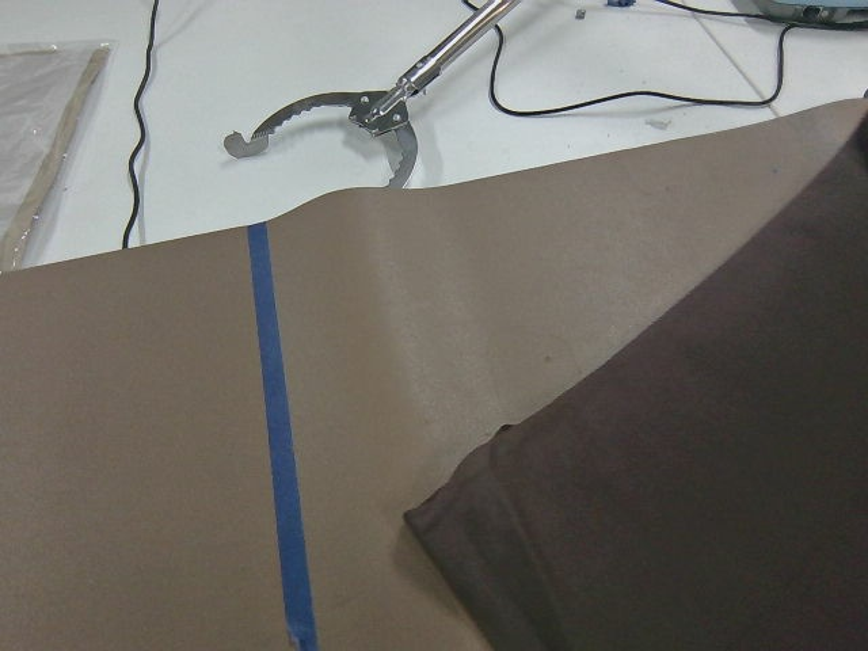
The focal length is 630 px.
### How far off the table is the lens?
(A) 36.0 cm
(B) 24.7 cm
B

